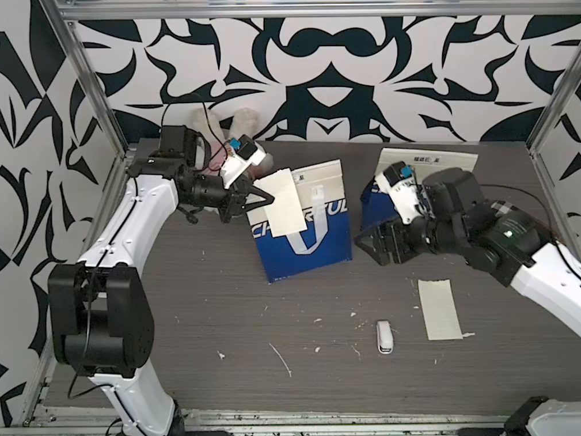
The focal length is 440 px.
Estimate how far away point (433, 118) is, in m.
1.225
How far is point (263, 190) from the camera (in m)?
0.809
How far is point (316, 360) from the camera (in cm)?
86.3
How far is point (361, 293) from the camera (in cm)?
94.5
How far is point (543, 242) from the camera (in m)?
0.514
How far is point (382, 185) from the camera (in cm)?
68.7
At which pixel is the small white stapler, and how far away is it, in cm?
(386, 343), 84.7 cm
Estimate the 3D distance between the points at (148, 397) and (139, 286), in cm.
20.0
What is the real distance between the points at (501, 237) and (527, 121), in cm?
82.6
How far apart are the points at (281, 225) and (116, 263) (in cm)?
38.8
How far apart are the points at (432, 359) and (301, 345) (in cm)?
25.9
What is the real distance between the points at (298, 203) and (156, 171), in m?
0.285
